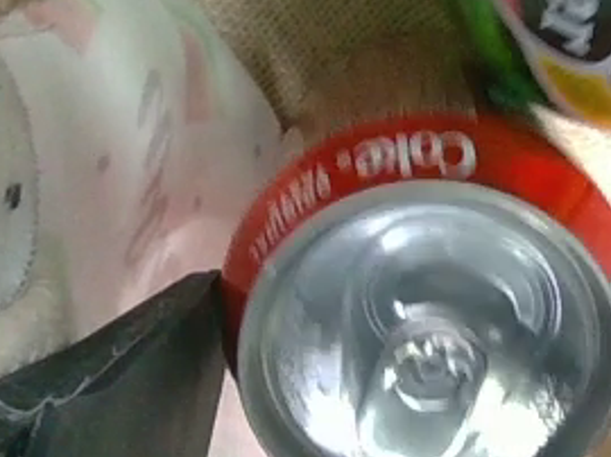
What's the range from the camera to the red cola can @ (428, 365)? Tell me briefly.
The distance from the camera to the red cola can @ (428, 365) is 12.1 centimeters.
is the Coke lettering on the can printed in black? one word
No
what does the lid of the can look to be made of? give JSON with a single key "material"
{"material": "metal"}
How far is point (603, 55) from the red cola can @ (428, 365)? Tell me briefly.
Point (603, 55) and the red cola can @ (428, 365) are 4.9 centimeters apart.
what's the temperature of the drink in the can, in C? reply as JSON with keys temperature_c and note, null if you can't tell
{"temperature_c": null, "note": "can't tell the drink's temperature from a photo"}
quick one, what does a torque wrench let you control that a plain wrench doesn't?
How tightly a fastener is turned
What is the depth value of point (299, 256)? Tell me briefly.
In camera coordinates, point (299, 256) has a depth of 12.0 centimeters.
